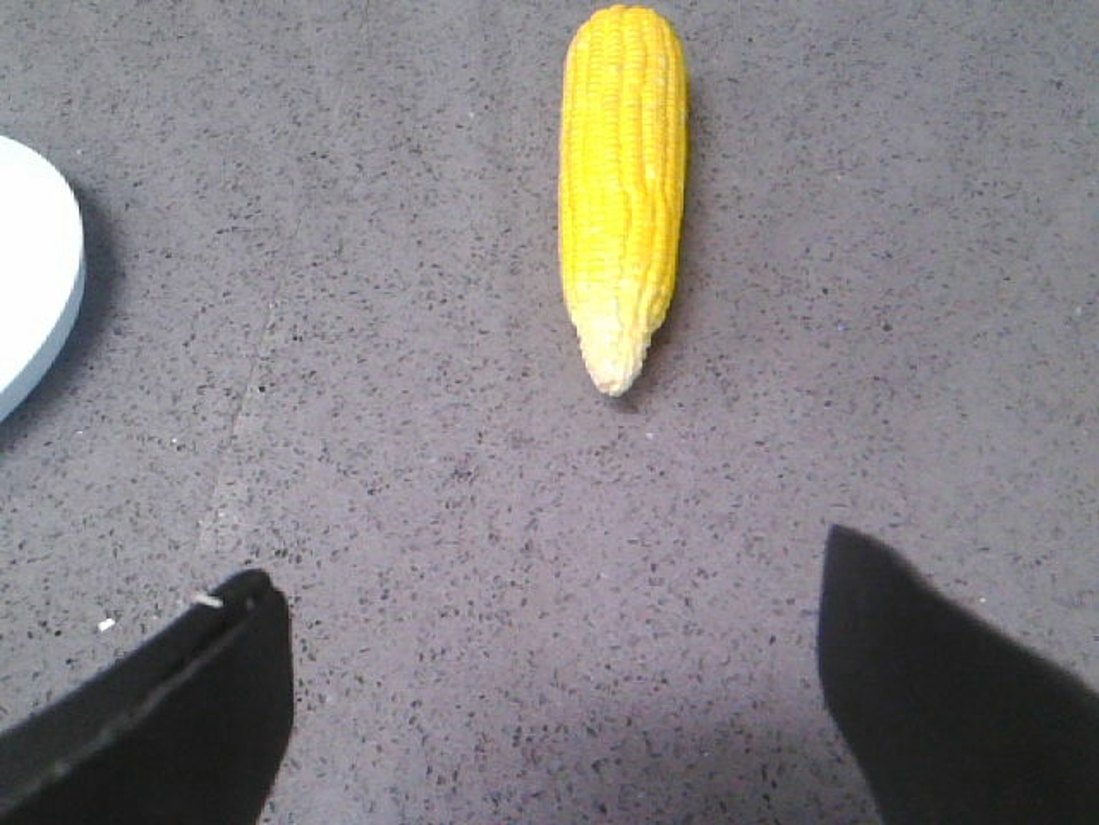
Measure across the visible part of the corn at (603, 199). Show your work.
True size ~ 4.6 cm
Opposite edges: (558, 198), (682, 202)
Size in the image = sqrt((682 - 558)**2 + (202 - 198)**2) = 124 px
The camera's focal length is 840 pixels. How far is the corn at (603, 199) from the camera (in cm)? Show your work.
Depth = focal length * true size / size in the image = 840 * 4.6 / 124 = 31.2 cm
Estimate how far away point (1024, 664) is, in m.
0.083
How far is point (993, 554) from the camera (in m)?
0.274
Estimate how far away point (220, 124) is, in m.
0.392
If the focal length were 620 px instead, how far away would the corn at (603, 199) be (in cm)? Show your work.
Depth = focal length * true size / size in the image = 620 * 4.6 / 124 = 23.0 cm
